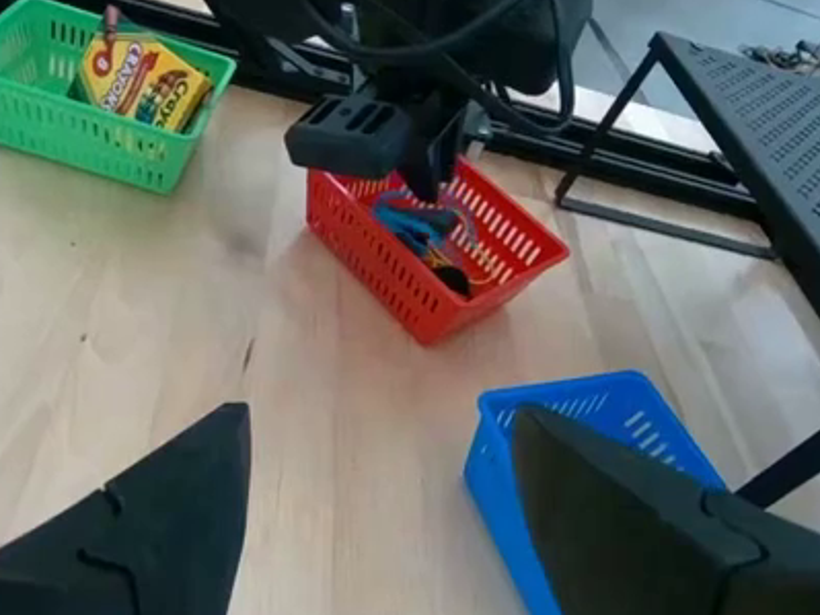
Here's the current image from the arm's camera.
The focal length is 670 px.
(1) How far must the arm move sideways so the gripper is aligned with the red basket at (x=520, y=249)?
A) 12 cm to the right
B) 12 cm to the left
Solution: A) 12 cm to the right
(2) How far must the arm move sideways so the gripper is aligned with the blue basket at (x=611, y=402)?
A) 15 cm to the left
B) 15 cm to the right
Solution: B) 15 cm to the right
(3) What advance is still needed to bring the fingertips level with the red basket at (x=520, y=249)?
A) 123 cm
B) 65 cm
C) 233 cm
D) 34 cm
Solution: D) 34 cm
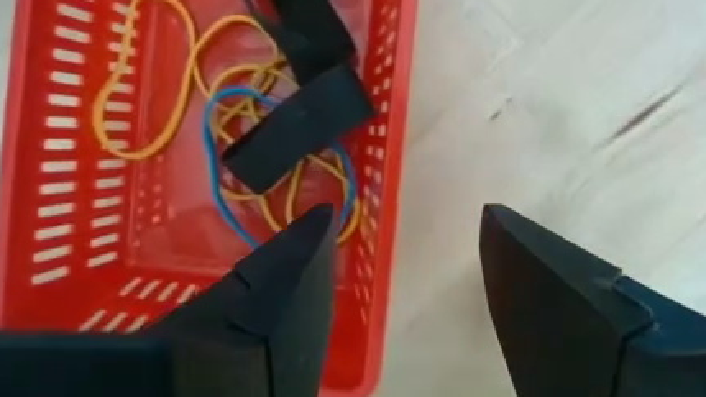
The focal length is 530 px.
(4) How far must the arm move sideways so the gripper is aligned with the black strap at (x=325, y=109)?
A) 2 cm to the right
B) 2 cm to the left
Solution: B) 2 cm to the left
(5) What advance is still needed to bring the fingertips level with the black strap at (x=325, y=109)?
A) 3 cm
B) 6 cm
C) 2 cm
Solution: B) 6 cm
